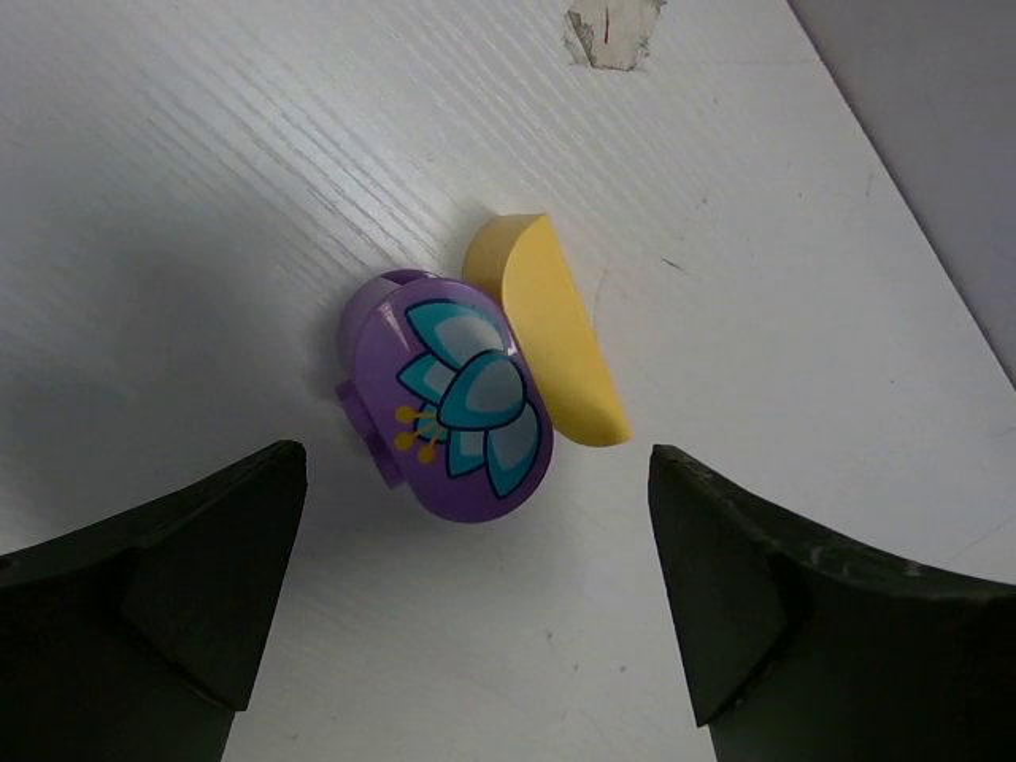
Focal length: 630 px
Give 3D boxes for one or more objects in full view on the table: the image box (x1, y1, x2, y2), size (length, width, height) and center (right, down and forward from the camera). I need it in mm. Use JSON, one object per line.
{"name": "yellow half-round block", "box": [464, 214, 632, 446], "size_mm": [62, 19, 32], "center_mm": [7, -12, 168]}
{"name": "purple plastic toy", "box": [338, 270, 554, 522], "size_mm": [63, 42, 33], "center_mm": [-20, 3, 161]}

